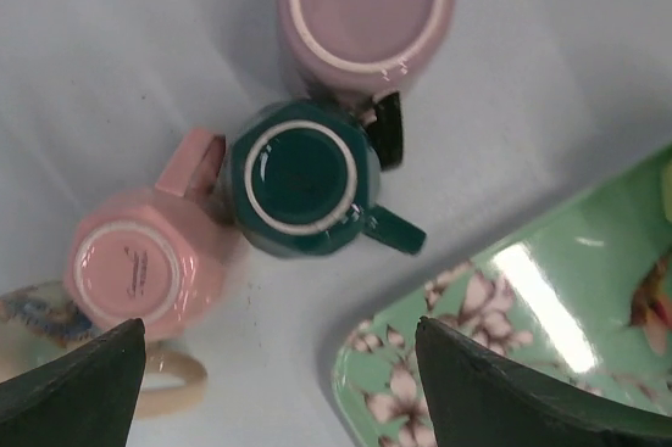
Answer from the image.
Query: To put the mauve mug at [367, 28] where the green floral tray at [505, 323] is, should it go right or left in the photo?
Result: Right.
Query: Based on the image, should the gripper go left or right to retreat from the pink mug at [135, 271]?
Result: Right.
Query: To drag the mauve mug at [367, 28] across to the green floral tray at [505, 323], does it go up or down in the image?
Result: Down.
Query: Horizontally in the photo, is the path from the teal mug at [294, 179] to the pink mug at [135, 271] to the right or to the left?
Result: Left.
